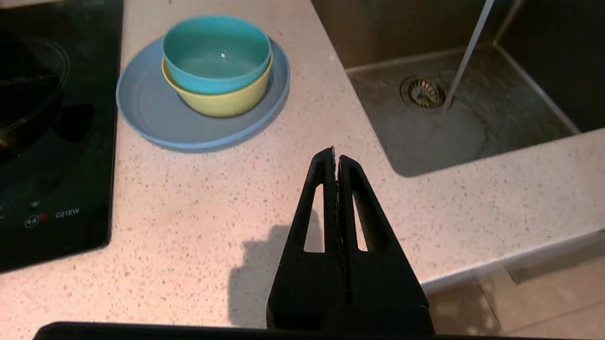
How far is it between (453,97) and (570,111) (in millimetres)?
223

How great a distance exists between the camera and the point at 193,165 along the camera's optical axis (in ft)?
1.069

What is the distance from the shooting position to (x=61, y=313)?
0.256 m

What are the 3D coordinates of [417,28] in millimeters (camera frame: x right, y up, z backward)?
(249, 327, -682)

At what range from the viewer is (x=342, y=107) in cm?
36.9

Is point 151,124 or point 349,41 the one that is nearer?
point 151,124

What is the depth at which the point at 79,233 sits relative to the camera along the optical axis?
286mm

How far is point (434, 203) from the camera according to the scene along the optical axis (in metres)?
0.305

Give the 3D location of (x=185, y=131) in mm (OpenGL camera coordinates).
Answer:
(-132, 49, -340)

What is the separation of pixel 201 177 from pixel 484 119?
2.004ft

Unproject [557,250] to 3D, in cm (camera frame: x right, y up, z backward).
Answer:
(25.4, -7.5, -31.1)

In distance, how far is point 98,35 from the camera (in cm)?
42.3

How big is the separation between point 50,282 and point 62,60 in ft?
0.965

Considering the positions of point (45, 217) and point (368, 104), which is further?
point (368, 104)

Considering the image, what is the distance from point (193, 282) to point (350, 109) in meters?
0.250

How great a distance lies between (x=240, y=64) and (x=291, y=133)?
0.112m

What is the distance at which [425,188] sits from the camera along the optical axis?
314 millimetres

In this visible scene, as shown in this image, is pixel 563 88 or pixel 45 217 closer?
pixel 45 217

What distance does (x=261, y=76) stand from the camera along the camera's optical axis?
0.321 m

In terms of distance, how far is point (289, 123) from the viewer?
1.164 feet

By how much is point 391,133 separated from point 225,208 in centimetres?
44.5
